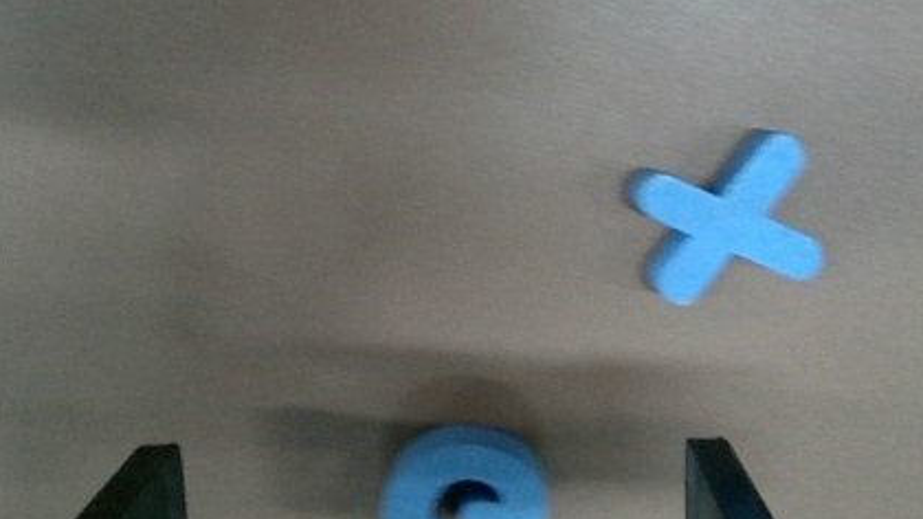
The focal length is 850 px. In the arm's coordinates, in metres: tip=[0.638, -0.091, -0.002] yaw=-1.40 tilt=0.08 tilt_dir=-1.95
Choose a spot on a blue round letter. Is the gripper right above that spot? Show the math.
Blue round letter: at (462, 506)
Going straight down, the gripper lands at: (437, 454)
Error right in the image: about 0.004 m
Error up in the image: about -0.010 m
Image right, in the arm's axes = (cos(yaw), sin(yaw)) = (cos(-1.40), sin(-1.40)) = (0.170, -0.985)
Image up, in the arm's axes = (-sin(yaw), cos(yaw)) = (0.985, 0.170)
Move = error right * image right + error up * image up = 0.004 * (0.170, -0.985) + (-0.010) * (0.985, 0.170) = (-0.009, -0.006) m
Target = tip + move = (0.638, -0.091) + (-0.009, -0.006) = (0.629, -0.097) m
Length of the move = sqrt((-0.009)^2 + (-0.006)^2) = 0.011 m
Lined up (within 0.02 m)? 0.011 < 0.02, so yes
